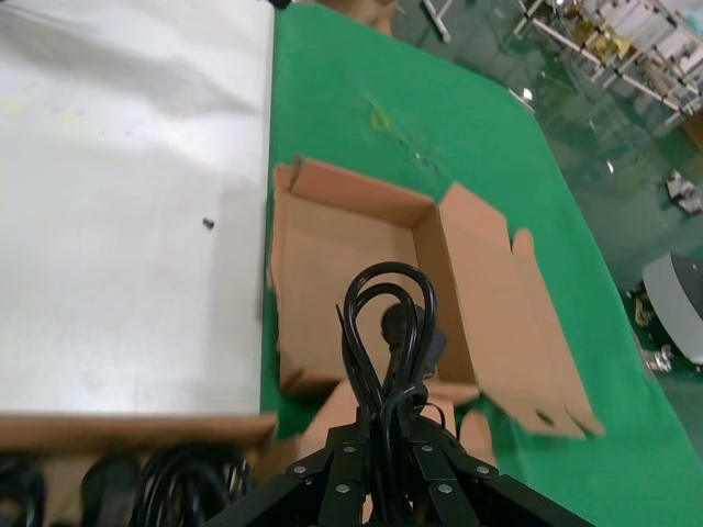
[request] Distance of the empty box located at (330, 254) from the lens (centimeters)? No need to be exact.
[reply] 48 cm
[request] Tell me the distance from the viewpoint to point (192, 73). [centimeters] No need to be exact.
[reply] 56 cm
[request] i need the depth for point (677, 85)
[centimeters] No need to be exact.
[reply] 438 cm
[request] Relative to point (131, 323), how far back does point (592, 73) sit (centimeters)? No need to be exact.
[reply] 367 cm
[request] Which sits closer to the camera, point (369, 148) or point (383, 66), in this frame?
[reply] Point (369, 148)
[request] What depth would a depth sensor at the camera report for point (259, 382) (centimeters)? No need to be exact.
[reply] 38 cm
